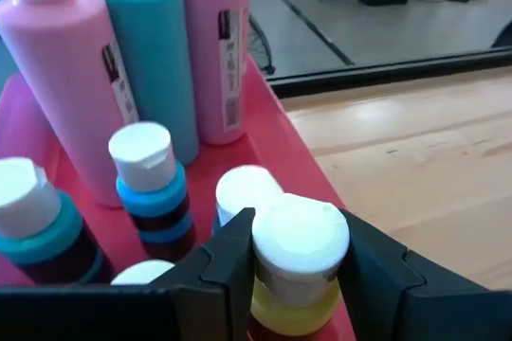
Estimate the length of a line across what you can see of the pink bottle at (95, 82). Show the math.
Physical size ≈ 4.9 cm
Edges: (45, 111), (123, 67)
Size in the image = √((123 - 45)² + (111 - 67)²) = 90 px
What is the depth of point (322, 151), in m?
0.291
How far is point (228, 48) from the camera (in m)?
0.217
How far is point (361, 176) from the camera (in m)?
0.272
